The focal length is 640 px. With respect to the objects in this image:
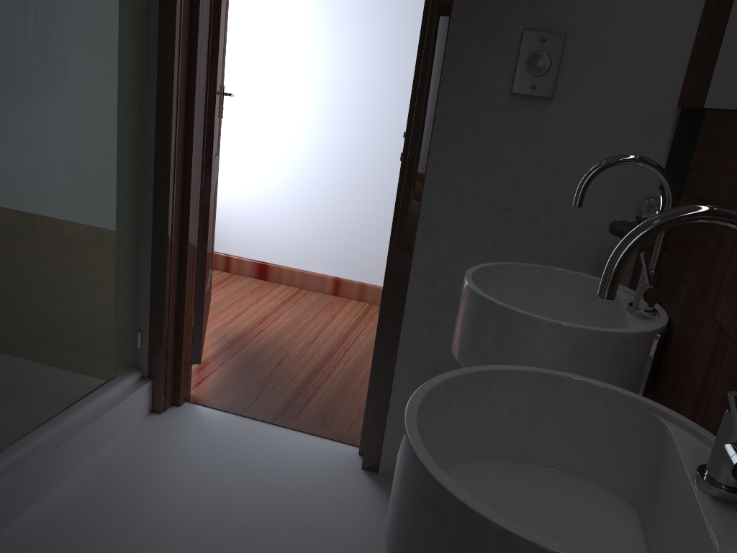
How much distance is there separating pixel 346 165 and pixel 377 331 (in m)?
1.65

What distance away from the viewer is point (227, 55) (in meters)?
3.52

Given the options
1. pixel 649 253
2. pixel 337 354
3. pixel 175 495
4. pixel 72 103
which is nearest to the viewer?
pixel 649 253

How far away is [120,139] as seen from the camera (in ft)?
6.24

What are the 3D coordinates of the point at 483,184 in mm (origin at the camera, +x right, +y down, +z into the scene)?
(321, -257, 1785)

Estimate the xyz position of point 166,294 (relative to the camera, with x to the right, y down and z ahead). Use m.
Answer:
(-0.68, 0.06, 2.15)

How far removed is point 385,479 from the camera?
2.09m

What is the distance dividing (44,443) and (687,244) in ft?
5.65

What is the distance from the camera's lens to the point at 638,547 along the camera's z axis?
2.71ft

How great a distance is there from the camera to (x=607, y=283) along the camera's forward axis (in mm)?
685

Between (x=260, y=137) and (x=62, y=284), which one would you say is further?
(x=260, y=137)

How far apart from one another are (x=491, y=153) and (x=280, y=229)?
2.13 meters

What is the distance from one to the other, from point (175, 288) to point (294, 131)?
1.60 m

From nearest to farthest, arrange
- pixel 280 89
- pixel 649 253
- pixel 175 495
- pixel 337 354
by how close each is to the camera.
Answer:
pixel 649 253 → pixel 175 495 → pixel 337 354 → pixel 280 89

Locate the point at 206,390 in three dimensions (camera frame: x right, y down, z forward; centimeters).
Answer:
(-63, 44, 248)

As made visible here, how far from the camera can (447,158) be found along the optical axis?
1.79 meters

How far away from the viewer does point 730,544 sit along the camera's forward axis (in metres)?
0.63

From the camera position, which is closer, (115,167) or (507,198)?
(507,198)

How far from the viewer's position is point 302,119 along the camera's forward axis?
3.50m

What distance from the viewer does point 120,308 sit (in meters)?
2.08

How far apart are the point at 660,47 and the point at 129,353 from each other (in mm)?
1853

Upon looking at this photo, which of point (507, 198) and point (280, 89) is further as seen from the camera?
point (280, 89)

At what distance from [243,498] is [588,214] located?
1290 mm
